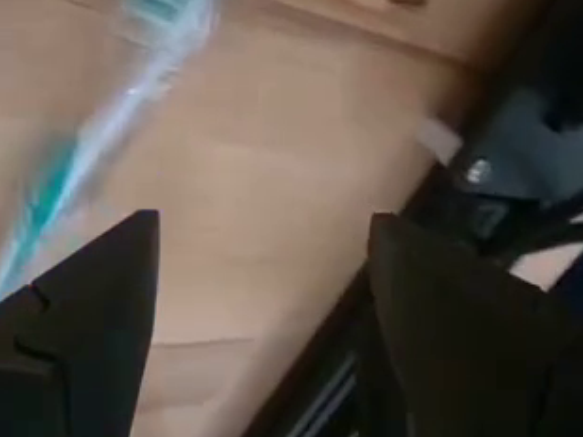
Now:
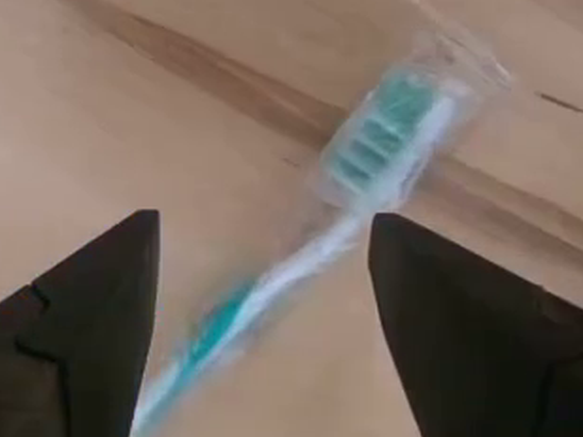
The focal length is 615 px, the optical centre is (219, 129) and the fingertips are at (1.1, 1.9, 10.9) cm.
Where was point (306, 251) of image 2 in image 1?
[124, 98]
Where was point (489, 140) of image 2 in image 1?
out of view
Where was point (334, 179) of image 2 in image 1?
[142, 19]
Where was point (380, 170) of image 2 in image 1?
[185, 0]
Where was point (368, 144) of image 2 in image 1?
out of view
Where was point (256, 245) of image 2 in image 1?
[66, 103]
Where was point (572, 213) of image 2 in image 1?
out of view
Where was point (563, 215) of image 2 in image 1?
out of view
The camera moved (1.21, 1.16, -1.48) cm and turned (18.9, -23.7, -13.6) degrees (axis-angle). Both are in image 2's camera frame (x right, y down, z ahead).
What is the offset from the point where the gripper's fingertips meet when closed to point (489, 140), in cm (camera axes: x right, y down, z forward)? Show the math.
Match in image 1: out of view, so can't triangulate
Estimated depth ≈ 15.2 cm
Right of the camera = (x − centre x) × depth / focal length = (489 − 219) × 15.2 / 615 = 6.7 cm
Down from the camera = (y − centre y) × depth / focal length = (140 − 129) × 15.2 / 615 = 0.3 cm
Offset = (right, down, depth) − fingertips = (6.7, 0.3, 15.2) − (1.1, 1.9, 10.9) = (5.6, -1.6, 4.3) cm
Would the fingertips close on that exact spot? no
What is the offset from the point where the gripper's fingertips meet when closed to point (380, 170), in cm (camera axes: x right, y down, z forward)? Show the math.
Match in image 1: (185, 0)
Lens distortion: small
With the camera's turn undone = (185, 0) rotated by (-18.9, 23.7, 13.6) degrees = (457, 232)
Parallax in x = 457 − 380 = 77 px
Pixels from centre = 457 − 219 = 238 px
Depth = (focal length × move right − pixels from centre × move ahead) / parallax = (615 × 1.21 − 238 × (-1.48)) / 77 = (744.15 − (-352.24)) / 77 = 1096.39 / 77 = 14.2 cm
Right of the camera = (x − centre x) × depth / focal length = (380 − 219) × 14.2 / 615 = 3.7 cm
Down from the camera = (y − centre y) × depth / focal length = (170 − 129) × 14.2 / 615 = 0.9 cm
Offset = (right, down, depth) − fingertips = (3.7, 0.9, 14.2) − (1.1, 1.9, 10.9) = (2.6, -1.0, 3.3) cm
Would the fingertips close on that exact spot? no
